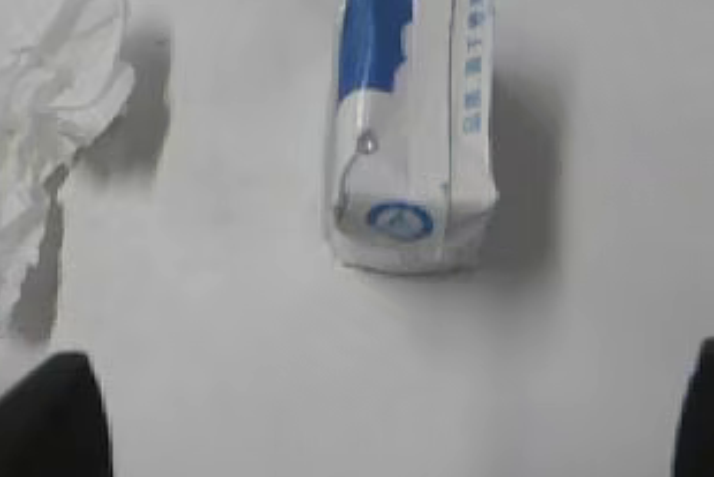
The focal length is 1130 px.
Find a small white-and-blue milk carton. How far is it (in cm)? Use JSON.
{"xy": [411, 88], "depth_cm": 22.6}
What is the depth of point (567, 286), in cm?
32.2
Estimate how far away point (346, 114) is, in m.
0.22
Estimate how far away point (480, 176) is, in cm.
22.5
